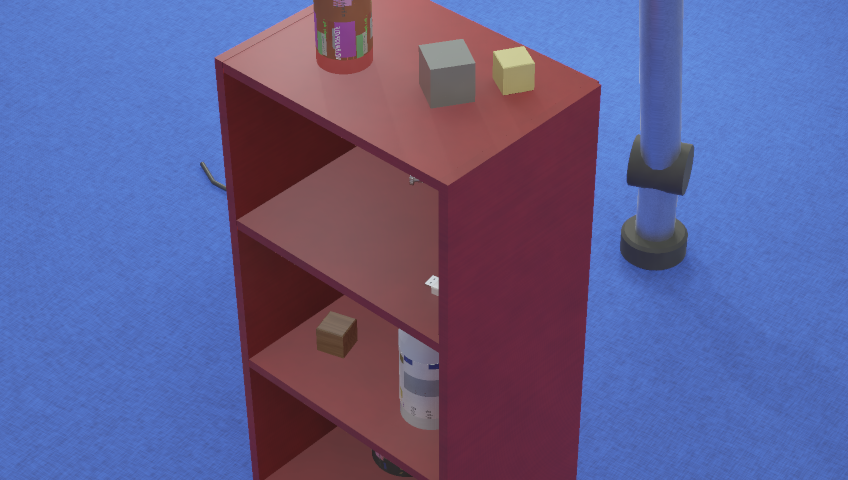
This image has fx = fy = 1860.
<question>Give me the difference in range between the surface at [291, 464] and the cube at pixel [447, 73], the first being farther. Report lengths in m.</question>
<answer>Approximately 0.44 m.</answer>
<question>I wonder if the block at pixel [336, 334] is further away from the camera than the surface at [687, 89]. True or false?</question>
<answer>false</answer>
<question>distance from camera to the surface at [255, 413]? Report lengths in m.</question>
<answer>Roughly 1.95 m from the viewpoint.</answer>
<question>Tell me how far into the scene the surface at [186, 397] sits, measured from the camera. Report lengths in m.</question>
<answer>I'd say 2.13 m.</answer>
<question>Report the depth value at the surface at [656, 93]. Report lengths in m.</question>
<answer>That's 2.11 m.</answer>
